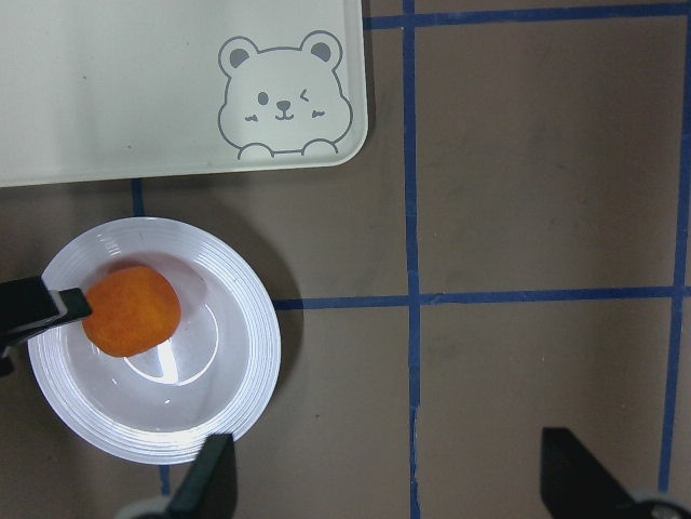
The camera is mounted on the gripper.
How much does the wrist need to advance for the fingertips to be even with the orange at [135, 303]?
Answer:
Approximately 24 cm
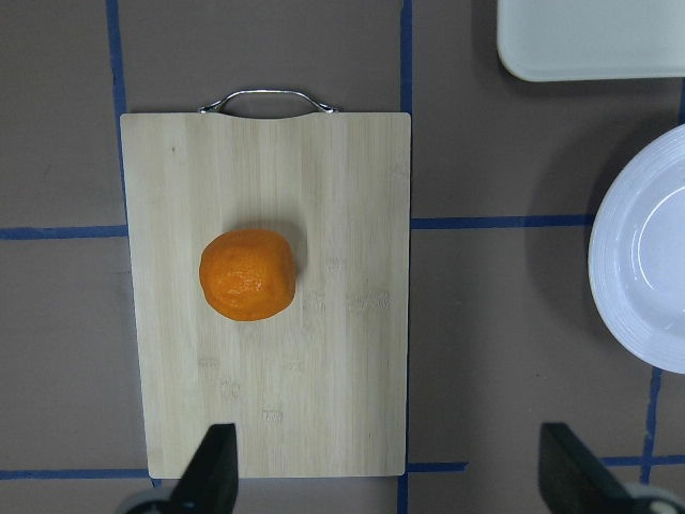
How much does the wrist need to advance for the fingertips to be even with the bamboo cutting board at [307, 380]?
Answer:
Approximately 28 cm
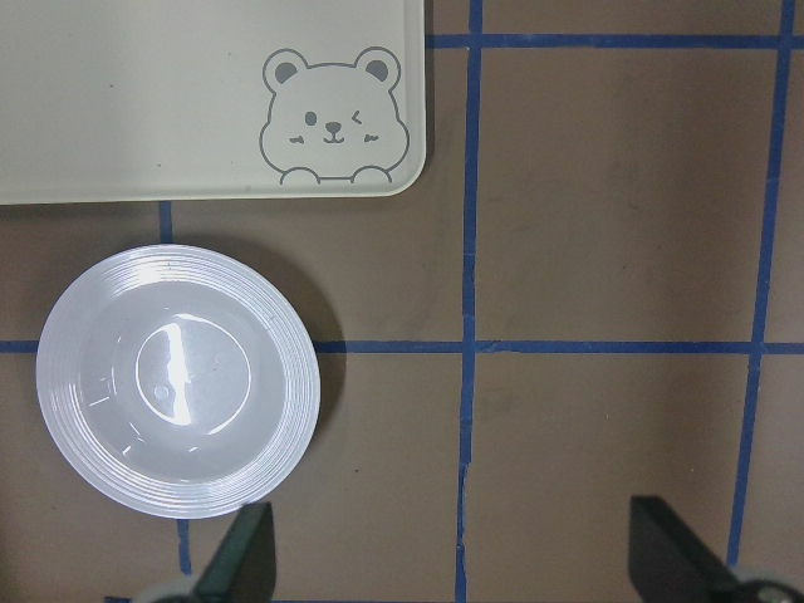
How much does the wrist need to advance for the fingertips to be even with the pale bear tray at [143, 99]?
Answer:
Approximately 31 cm
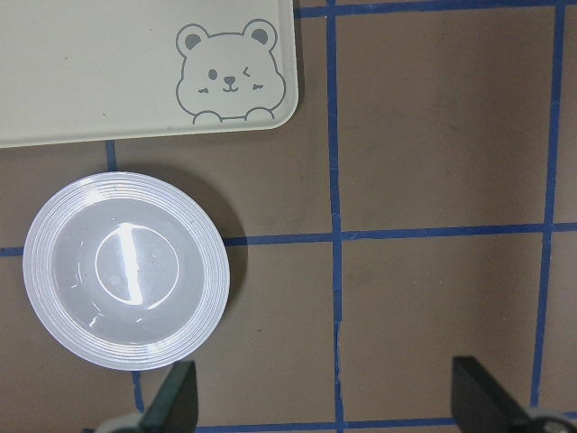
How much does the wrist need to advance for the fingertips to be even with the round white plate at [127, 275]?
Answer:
Approximately 32 cm
